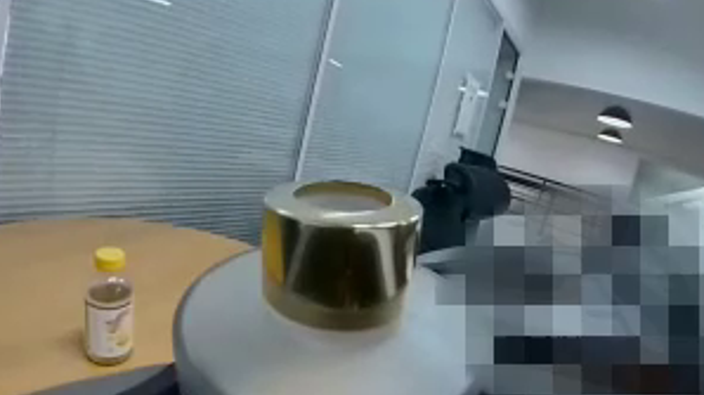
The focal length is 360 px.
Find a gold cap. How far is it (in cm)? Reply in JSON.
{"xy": [339, 249], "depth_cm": 5.2}
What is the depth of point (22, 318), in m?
0.472
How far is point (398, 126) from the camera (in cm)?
201.5
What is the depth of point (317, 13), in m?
1.336
